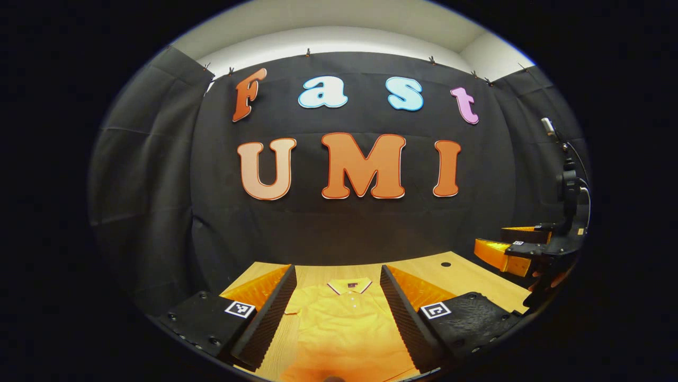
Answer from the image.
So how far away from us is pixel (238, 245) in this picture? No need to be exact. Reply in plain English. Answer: The camera is 77 centimetres from pixel (238, 245).
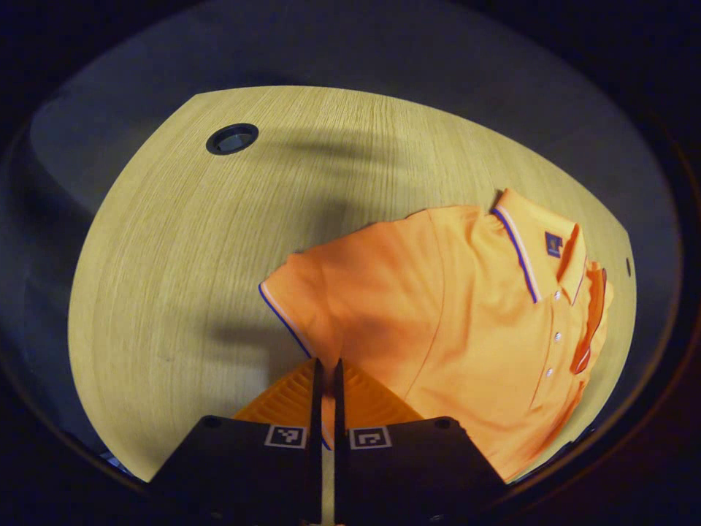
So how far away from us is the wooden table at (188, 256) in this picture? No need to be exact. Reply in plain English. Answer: The camera is 15 centimetres from the wooden table at (188, 256).
